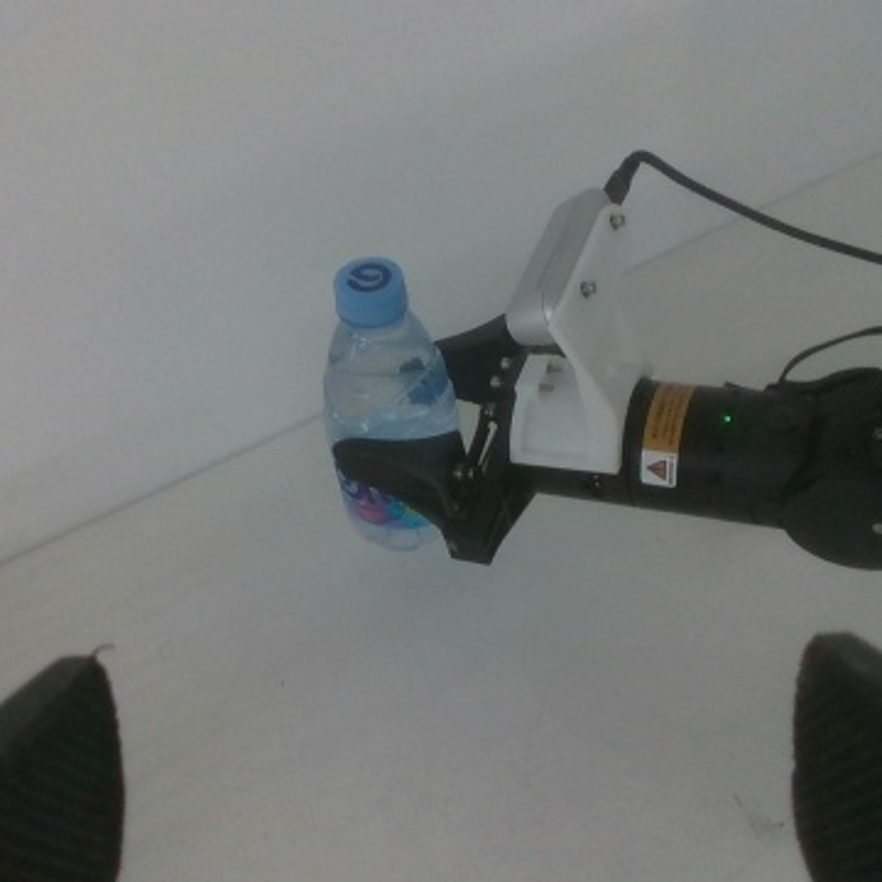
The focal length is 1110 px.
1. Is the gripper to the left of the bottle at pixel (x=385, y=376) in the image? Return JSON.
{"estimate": false}
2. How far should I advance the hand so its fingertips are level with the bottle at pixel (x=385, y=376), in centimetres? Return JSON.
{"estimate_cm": 36.5}
